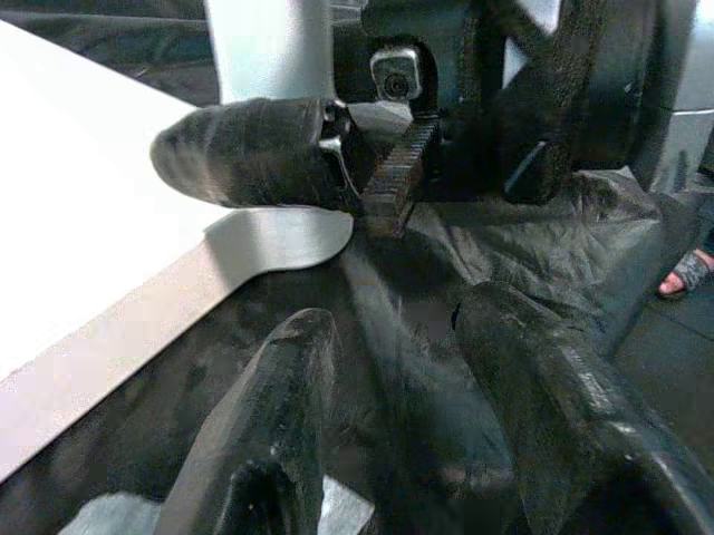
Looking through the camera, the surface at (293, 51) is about 11 cm away.
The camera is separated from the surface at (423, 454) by 12 cm.
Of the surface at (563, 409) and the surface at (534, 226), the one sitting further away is the surface at (534, 226).
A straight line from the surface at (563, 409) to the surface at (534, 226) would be 12 cm long.
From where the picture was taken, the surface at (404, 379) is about 13 cm away.
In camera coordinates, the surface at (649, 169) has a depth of 9 cm.
